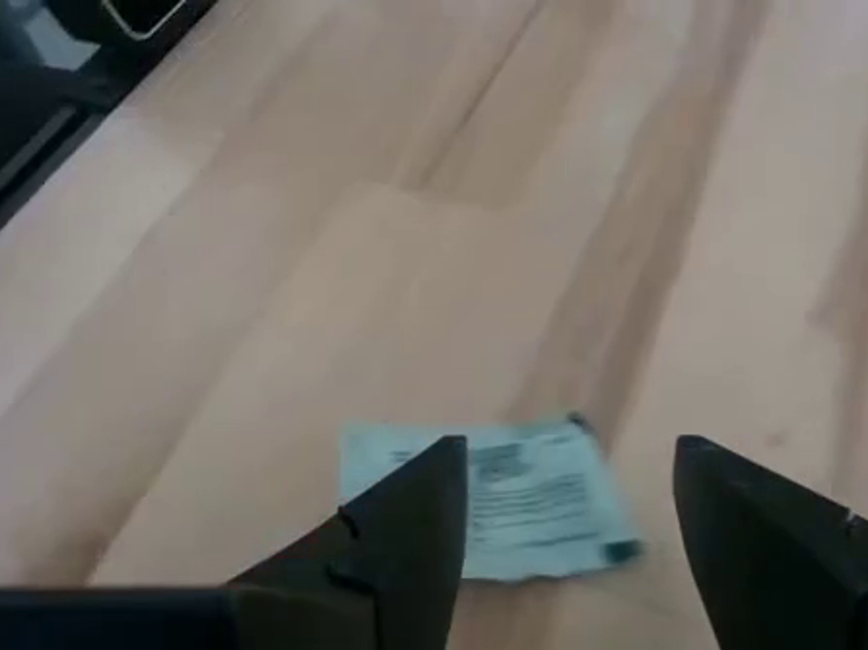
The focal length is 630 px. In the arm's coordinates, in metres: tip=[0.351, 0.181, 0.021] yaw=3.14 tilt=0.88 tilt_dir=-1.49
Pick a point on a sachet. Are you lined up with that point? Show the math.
Sachet: pixel (490, 503)
Going straight down, the gripper lands at: (572, 500)
Gap right in the image ≈ -0.017 m
Gap up in the image ≈ 0.000 m
Image right, in the arm's axes = (cos(yaw), sin(yaw)) = (cos(3.14), sin(3.14)) = (-1.000, 0.002)
Image up, in the arm's axes = (-sin(yaw), cos(yaw)) = (-0.002, -1.000)
Move = gap right · image right + gap up · image up = -0.017 · (-1.000, 0.002) + 0.000 · (-0.002, -1.000) = (0.017, 0.000) m
Target = tip + move = (0.351, 0.181) + (0.017, 0.000) = (0.368, 0.181) m
Length of the move = √(0.017² + 0.000²) = 0.017 m
Lined up (within 0.02 m)? 0.017 < 0.02, so yes
